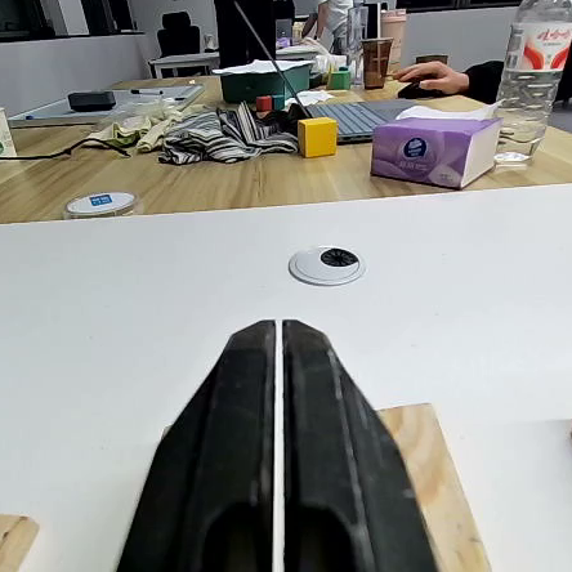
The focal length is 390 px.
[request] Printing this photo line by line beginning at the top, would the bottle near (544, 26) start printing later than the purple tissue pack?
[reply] no
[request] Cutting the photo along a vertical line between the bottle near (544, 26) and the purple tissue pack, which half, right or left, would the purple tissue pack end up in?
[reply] left
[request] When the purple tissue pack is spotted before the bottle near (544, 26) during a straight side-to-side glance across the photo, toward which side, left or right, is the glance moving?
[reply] right
